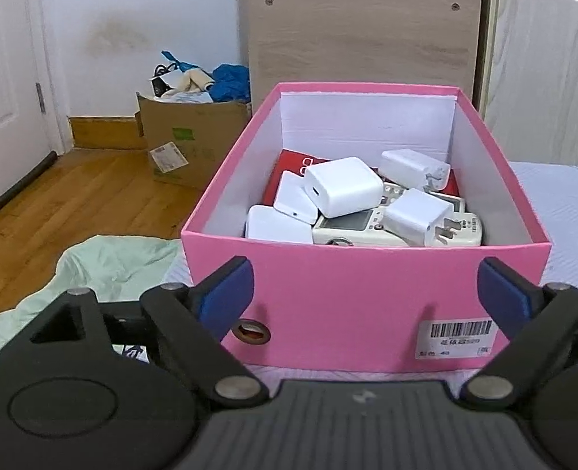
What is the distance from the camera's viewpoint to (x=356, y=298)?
0.756 ft

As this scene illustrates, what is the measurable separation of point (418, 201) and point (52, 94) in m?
1.46

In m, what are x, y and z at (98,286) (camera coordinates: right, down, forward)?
(-0.386, 0.115, 0.803)

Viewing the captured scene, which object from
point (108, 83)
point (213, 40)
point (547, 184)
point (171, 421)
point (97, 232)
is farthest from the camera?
point (108, 83)

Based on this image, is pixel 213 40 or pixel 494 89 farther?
pixel 213 40

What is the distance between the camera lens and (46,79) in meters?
1.27

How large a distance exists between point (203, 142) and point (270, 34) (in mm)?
365

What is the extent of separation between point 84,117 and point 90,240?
0.77 m

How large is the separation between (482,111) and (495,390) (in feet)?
2.61

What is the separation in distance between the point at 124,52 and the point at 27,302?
0.90m

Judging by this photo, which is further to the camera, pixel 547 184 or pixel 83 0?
pixel 83 0

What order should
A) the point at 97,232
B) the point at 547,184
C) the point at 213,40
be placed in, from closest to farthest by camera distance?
the point at 547,184, the point at 97,232, the point at 213,40

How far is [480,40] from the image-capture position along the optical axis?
68.5 cm

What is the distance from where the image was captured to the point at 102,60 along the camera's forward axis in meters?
1.28

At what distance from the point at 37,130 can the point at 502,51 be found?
1.44 metres

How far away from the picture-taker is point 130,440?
0.05 meters

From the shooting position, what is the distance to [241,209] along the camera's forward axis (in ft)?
1.11

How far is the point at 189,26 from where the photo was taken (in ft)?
3.79

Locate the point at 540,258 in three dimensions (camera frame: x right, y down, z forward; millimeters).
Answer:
(131, 16, 199)

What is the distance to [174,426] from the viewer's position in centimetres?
5.6

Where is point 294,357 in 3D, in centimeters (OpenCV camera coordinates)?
(0.2, 8.0, 27.2)

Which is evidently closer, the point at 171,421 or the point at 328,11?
the point at 171,421

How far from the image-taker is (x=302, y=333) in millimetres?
255
